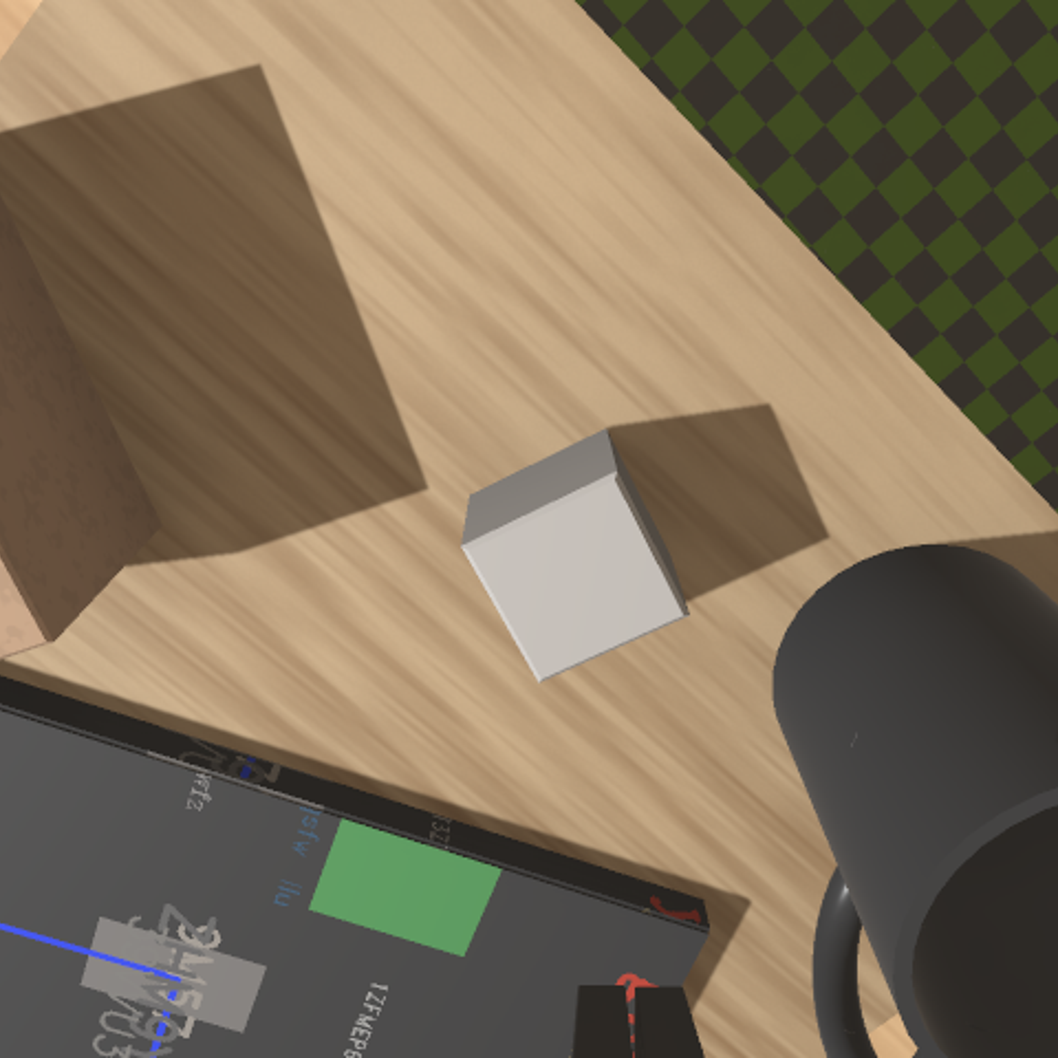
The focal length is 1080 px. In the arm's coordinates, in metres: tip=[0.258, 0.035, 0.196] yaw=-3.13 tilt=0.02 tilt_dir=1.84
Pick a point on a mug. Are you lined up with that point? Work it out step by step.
Mug: pixel (968, 746)
Spot straight below the gripper: (585, 623)
Error right in the image ≈ 0.061 m
Error up in the image ≈ -0.003 m
Image right, in the arm's axes = (cos(yaw), sin(yaw)) = (cos(-3.13), sin(-3.13)) = (-1.000, -0.012)
Image up, in the arm's axes = (-sin(yaw), cos(yaw)) = (0.012, -1.000)
Move = error right × image right + error up × image up = 0.061 × (-1.000, -0.012) + (-0.003) × (0.012, -1.000) = (-0.061, 0.002) m
New position = tip + move = (0.258, 0.035) + (-0.061, 0.002) = (0.197, 0.037) m
Distance to move = √((-0.061)² + 0.002²) = 0.061 m
Lined up (within 0.02 m)? 0.061 ≥ 0.02, so no
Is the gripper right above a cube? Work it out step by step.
Cube: pixel (571, 556)
Spot straight below the gripper: (585, 623)
Error right in the image ≈ -0.004 m
Error up in the image ≈ 0.015 m
Image right, in the arm's axes = (cos(yaw), sin(yaw)) = (cos(-3.13), sin(-3.13)) = (-1.000, -0.012)
Image up, in the arm's axes = (-sin(yaw), cos(yaw)) = (0.012, -1.000)
Move = error right × image right + error up × image up = -0.004 × (-1.000, -0.012) + 0.015 × (0.012, -1.000) = (0.004, -0.015) m
New position = tip + move = (0.258, 0.035) + (0.004, -0.015) = (0.262, 0.020) m
Distance to move = √(0.004² + (-0.015)²) = 0.016 m
Lined up (within 0.02 m)? 0.016 < 0.02, so yes
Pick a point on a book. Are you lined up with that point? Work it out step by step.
Book: pixel (184, 902)
Spot straight below the gripper: (585, 623)
Error right in the image ≈ -0.100 m
Error up in the image ≈ -0.088 m
Image right, in the arm's axes = (cos(yaw), sin(yaw)) = (cos(-3.13), sin(-3.13)) = (-1.000, -0.012)
Image up, in the arm's axes = (-sin(yaw), cos(yaw)) = (0.012, -1.000)
Move = error right × image right + error up × image up = -0.100 × (-1.000, -0.012) + (-0.088) × (0.012, -1.000) = (0.099, 0.089) m
New position = tip + move = (0.258, 0.035) + (0.099, 0.089) = (0.357, 0.124) m
Distance to move = √(0.099² + 0.089²) = 0.133 m
Lined up (within 0.02 m)? 0.133 ≥ 0.02, so no
